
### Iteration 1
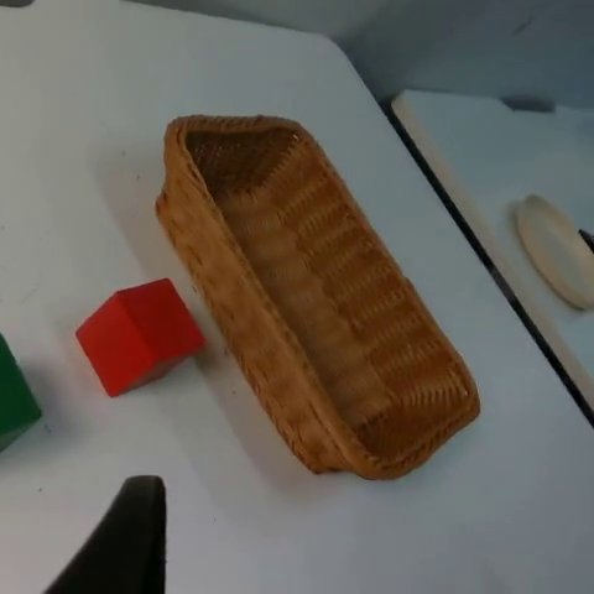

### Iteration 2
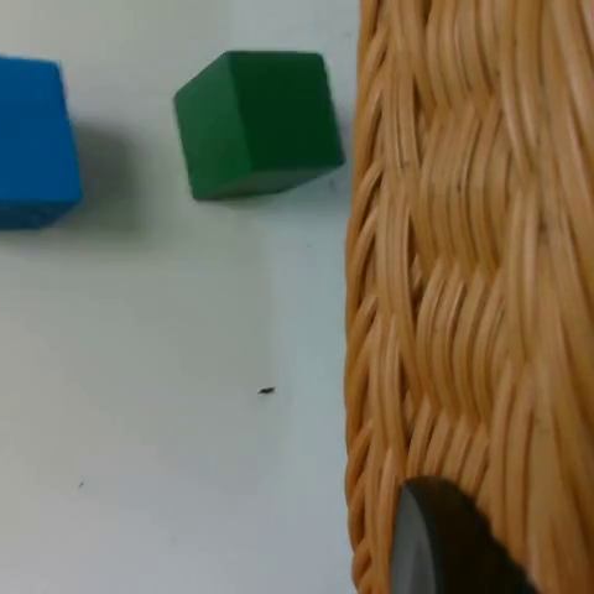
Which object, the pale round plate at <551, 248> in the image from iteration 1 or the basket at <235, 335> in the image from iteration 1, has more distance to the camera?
pale round plate
